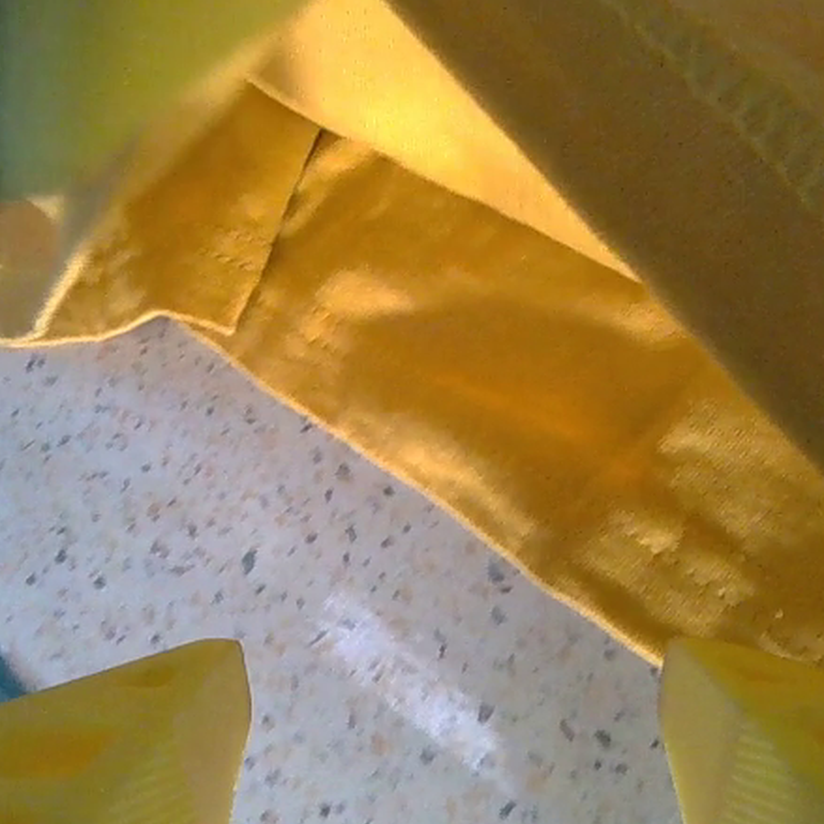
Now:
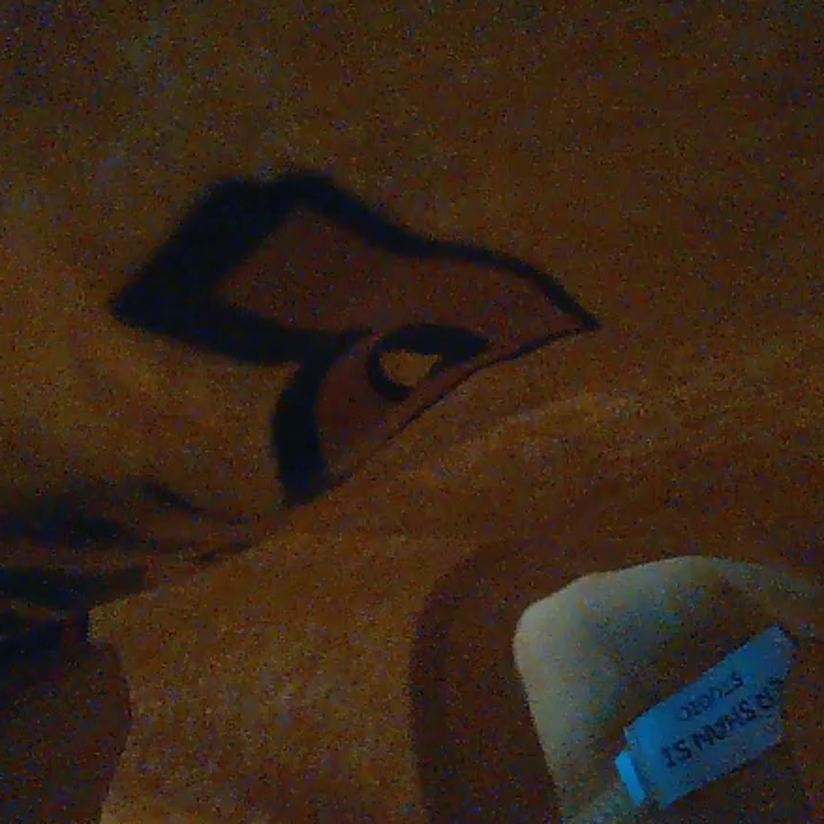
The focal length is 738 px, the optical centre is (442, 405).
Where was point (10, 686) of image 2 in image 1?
on the gripper
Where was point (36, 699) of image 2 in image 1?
on the gripper
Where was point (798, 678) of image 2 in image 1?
on the gripper
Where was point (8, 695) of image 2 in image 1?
on the gripper
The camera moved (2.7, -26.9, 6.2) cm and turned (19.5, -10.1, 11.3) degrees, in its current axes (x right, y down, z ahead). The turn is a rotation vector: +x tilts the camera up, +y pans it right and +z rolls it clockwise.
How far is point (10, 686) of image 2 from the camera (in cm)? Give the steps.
In image 1: it moves with the camera, so can't triangulate
Depth by eye ~ 7.7 cm
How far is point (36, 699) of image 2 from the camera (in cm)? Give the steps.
In image 1: it moves with the camera, so can't triangulate
Depth by eye ~ 7.6 cm
